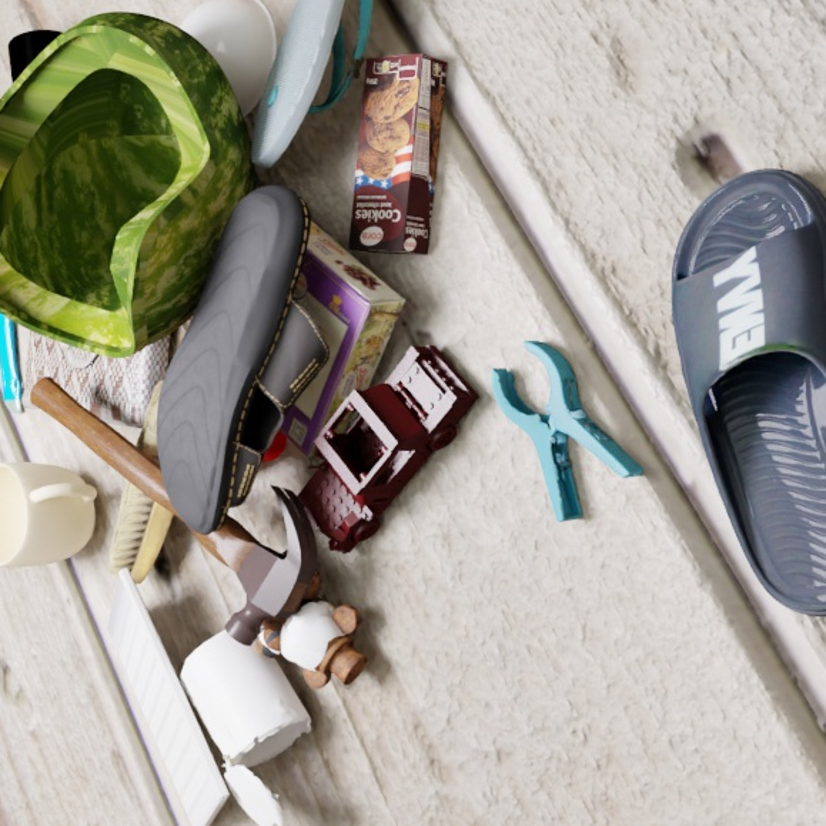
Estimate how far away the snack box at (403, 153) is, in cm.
97.4
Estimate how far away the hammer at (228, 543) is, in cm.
107.3
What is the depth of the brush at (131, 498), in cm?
114.1
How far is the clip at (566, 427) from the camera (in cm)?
88.2
